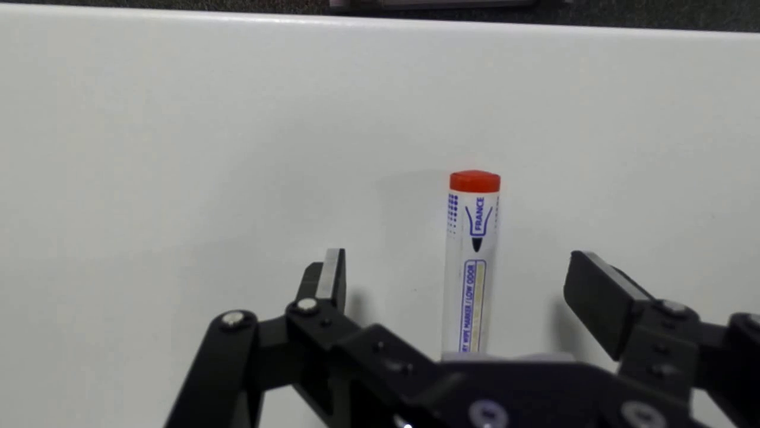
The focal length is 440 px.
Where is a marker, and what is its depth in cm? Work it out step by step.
Pixel: (473, 185)
Endpoints: (445, 262), (493, 264)
Size in pixels = √((493 - 445)² + (264 - 262)²) = 48 px
Real size ≈ 1.9 cm
Distance from the camera = focal length · real size / size in pixels = 440 · 1.9 / 48 = 17.4 cm
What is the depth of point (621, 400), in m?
0.079
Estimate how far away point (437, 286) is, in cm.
19.1
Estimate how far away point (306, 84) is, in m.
0.168
